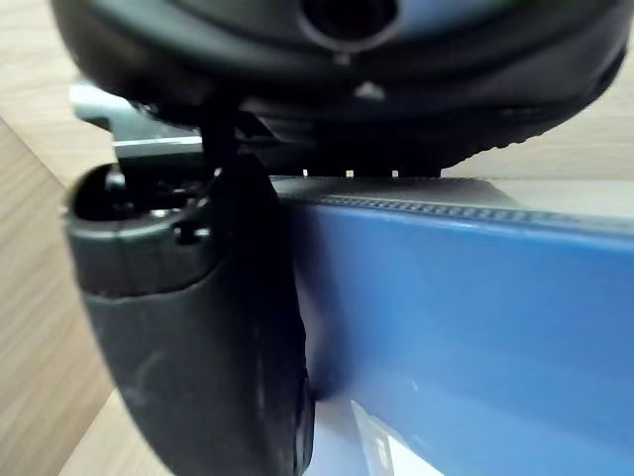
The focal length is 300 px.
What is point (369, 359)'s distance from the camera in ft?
0.260

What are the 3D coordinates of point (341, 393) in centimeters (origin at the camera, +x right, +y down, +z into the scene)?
(0.6, 4.8, 9.5)

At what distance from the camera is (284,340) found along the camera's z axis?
75 mm

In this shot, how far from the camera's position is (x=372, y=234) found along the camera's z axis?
6.2 centimetres

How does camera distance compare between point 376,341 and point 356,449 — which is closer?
point 376,341

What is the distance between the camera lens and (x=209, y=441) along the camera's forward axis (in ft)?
0.202

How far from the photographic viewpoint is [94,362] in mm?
401

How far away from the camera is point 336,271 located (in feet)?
0.239

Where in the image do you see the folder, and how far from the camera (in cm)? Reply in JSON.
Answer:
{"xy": [475, 298], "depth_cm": 5.3}

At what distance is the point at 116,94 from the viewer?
0.050 meters

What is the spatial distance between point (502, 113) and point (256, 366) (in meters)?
0.069

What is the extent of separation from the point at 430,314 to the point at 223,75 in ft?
0.186

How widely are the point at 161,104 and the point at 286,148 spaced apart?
28 millimetres

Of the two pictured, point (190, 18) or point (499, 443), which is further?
point (499, 443)

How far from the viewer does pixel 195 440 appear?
0.061 meters

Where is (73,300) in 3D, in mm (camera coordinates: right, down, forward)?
(-319, 75, 381)

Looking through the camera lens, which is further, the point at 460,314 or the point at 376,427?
the point at 376,427

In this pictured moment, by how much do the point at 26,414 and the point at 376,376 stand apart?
0.462 meters
